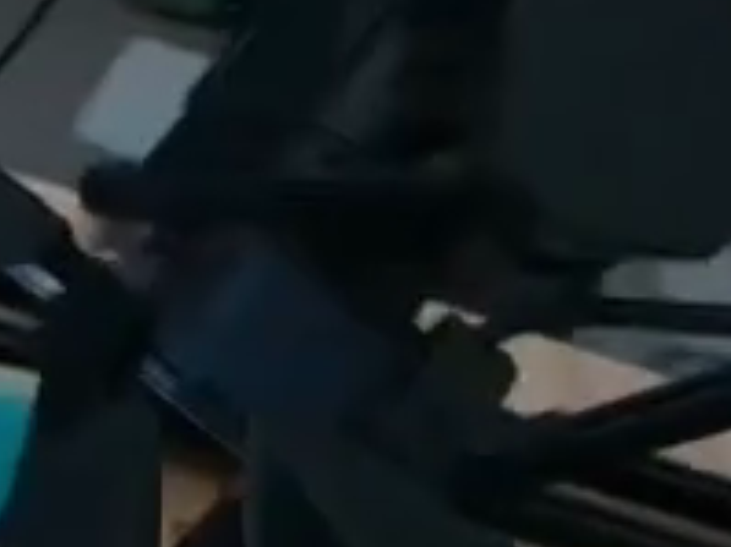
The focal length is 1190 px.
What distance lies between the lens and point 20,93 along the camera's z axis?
259.0 centimetres

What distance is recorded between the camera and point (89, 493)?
81 mm

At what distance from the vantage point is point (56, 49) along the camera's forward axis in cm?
283.9

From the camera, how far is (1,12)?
9.524 ft
